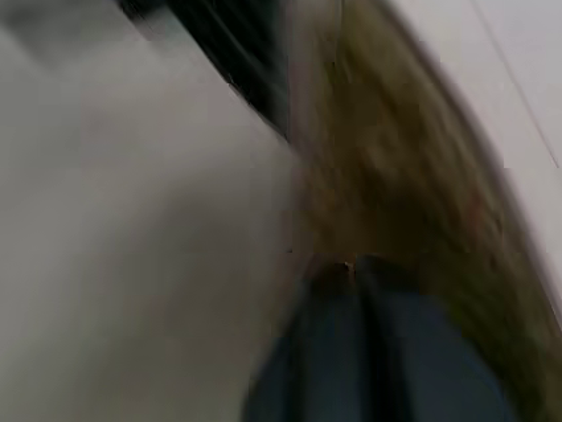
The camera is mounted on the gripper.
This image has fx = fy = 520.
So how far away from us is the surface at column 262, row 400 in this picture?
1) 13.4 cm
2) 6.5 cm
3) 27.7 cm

2) 6.5 cm

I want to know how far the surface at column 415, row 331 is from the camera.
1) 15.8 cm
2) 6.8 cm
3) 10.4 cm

2) 6.8 cm

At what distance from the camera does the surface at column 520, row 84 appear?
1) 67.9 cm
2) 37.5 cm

2) 37.5 cm

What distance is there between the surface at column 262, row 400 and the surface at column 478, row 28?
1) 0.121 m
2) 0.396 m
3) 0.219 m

2) 0.396 m

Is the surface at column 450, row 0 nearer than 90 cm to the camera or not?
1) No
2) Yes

2) Yes

